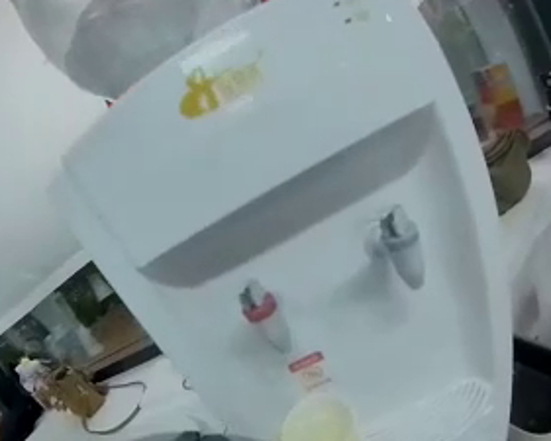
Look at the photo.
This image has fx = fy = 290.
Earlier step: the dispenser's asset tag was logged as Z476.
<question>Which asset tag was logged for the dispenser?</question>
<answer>The asset tag logged for the dispenser was Z476.</answer>
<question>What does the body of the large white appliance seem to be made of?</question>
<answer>It seems to be made of smooth, glossy plastic.</answer>
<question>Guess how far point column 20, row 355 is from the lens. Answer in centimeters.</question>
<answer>That's 89.0 cm.</answer>
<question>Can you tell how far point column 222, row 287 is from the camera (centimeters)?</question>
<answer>Close to 23.8 cm.</answer>
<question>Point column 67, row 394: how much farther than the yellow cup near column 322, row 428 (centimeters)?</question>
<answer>About 41.7 cm further away.</answer>
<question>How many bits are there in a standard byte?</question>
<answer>Eight bits</answer>
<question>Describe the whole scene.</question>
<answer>A white water dispenser with two taps fills most of the tilted view, with a pale yellow round item near the bottom. Behind it are white surfaces, a brown bag-like item on the left and some colourful objects at the upper right.</answer>
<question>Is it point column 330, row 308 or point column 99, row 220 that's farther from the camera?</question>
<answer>The farther one is point column 330, row 308.</answer>
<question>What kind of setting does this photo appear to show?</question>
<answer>It appears to be an indoor space with white surfaces and assorted objects in the background.</answer>
